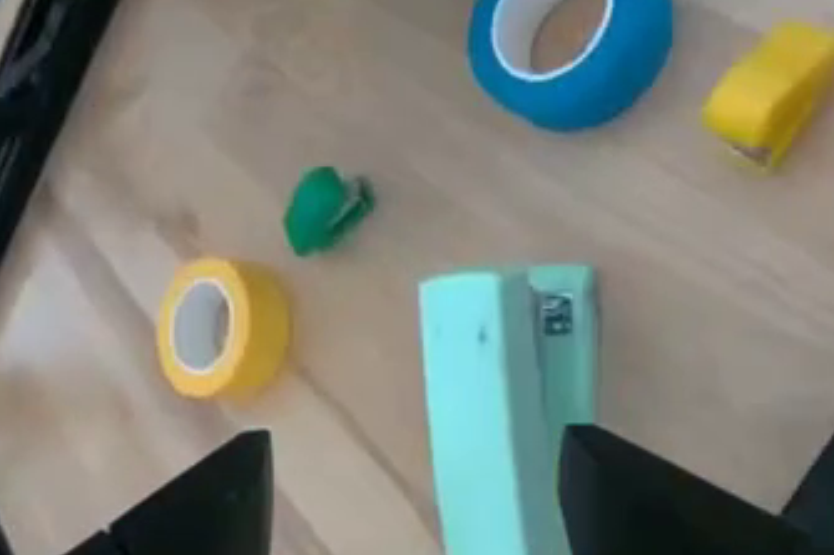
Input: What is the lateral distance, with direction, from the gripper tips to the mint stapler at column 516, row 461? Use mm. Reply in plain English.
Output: Seen from the wrist camera, the mint stapler at column 516, row 461 is offset from the fingertips by 39 millimeters to the right.
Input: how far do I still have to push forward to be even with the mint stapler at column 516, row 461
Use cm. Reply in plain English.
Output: Moving straight along its axis, the tool tip reaches the level of the mint stapler at column 516, row 461 after 10.0 centimeters.
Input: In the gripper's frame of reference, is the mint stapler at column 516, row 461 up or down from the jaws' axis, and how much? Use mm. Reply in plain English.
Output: The up/down move of the end effector in its own frame that lines it up with the mint stapler at column 516, row 461 is 59 millimeters down.
